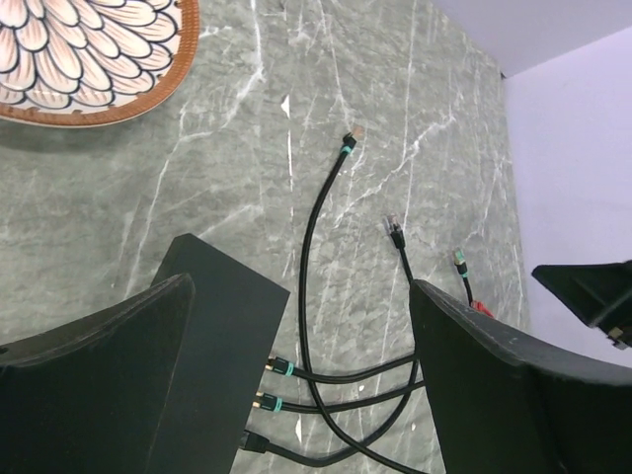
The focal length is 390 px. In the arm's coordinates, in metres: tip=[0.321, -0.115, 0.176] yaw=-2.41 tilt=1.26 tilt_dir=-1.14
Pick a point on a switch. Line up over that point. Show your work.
Switch: pixel (227, 326)
Going straight down, the gripper lands at: (144, 307)
Offset right in the picture ≈ 0.051 m
Offset up in the picture ≈ -0.011 m
Picture right, in the arm's axes = (cos(yaw), sin(yaw)) = (cos(-2.41), sin(-2.41)) = (-0.744, -0.668)
Picture up, in the arm's axes = (-sin(yaw), cos(yaw)) = (0.668, -0.744)
Move = offset right × picture right + offset up × picture up = 0.051 × (-0.744, -0.668) + (-0.011) × (0.668, -0.744) = (-0.045, -0.026) m
New position = tip + move = (0.321, -0.115) + (-0.045, -0.026) = (0.276, -0.141) m
Distance to move = √((-0.045)² + (-0.026)²) = 0.052 m
Lined up before moving (within 0.02 m)? 0.052 ≥ 0.02, so no
